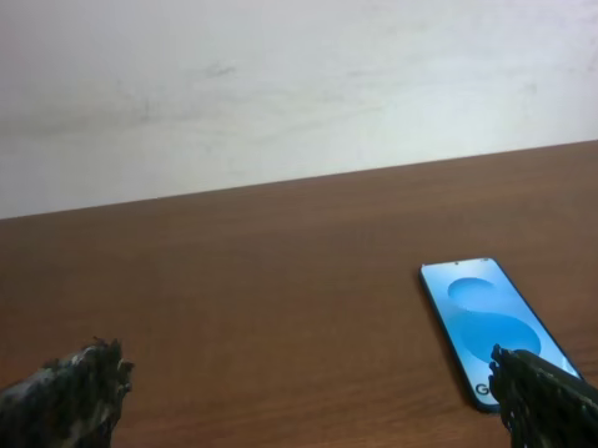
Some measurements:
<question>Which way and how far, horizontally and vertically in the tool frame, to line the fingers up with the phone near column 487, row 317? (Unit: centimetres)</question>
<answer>14 centimeters right, then 14 centimeters down</answer>
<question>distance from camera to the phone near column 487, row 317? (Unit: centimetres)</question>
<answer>33 centimeters</answer>
